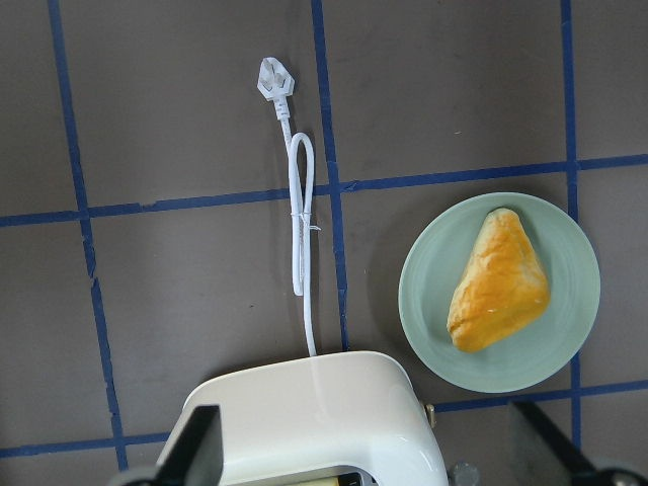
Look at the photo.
> Along the viewing direction, how far away is pixel column 446, row 385? Measure in mm. Roughly is fine.
~492 mm
> what depth is pixel column 368, row 386 at
Measure in mm. Roughly is fine.
~401 mm
> What's the distance from my viewpoint to pixel column 365, row 111? Measure in mm. Roughly is fine.
~454 mm
> How far are pixel column 446, row 385 and pixel column 57, row 196 from each other? Measure in mm. Roughly is fine.
~435 mm
> dist pixel column 159, row 148 to pixel column 321, row 252? Measure in mm. Roughly is fine.
~187 mm
> Does pixel column 321, row 252 lie beyond 300 mm of the camera? Return a boolean.
true
